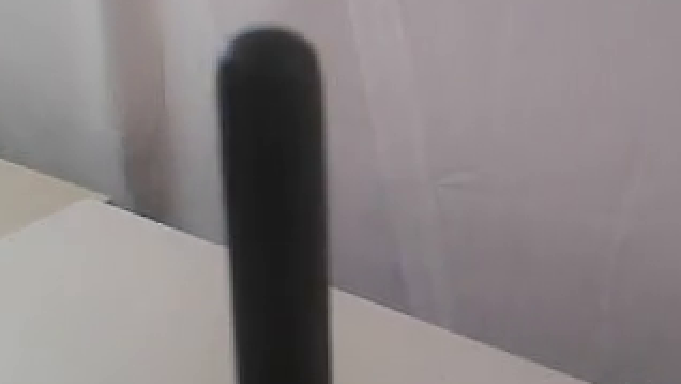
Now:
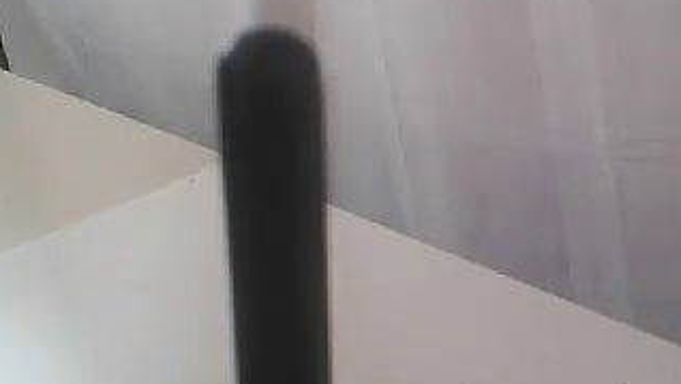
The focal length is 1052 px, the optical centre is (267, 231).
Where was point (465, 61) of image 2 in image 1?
hidden
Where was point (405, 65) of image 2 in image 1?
hidden
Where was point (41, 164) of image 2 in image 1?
out of view
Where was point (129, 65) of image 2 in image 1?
out of view
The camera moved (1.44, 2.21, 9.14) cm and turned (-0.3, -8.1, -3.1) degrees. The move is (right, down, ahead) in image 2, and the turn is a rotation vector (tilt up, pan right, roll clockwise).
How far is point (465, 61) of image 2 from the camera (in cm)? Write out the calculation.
Same point in image 1: hidden, so can't triangulate
Depth: about 82.2 cm
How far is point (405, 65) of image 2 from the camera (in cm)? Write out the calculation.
Same point in image 1: hidden, so can't triangulate
Depth: about 89.0 cm
